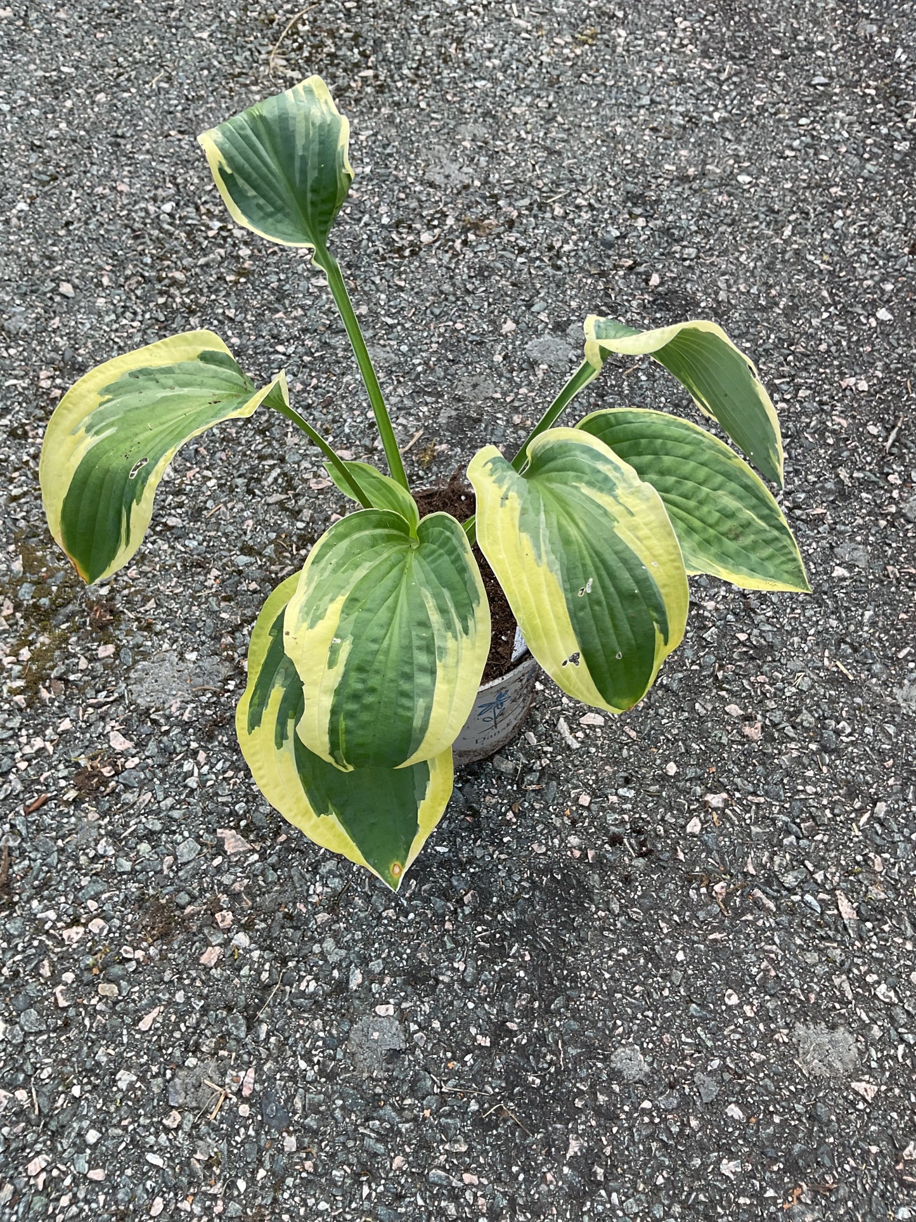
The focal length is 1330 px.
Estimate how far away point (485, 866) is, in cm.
91.0
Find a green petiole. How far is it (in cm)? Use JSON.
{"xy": [363, 362], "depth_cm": 82.6}
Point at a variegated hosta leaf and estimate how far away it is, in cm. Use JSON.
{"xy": [314, 784], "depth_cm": 76.3}
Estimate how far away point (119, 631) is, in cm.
101.0
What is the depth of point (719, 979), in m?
0.871
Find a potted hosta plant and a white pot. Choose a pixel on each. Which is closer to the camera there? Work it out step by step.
Potted hosta plant: pixel (400, 566), depth: about 70.9 cm
White pot: pixel (497, 709), depth: about 86.4 cm
Comparison: 70.9 < 86.4
Closer to the camera: potted hosta plant
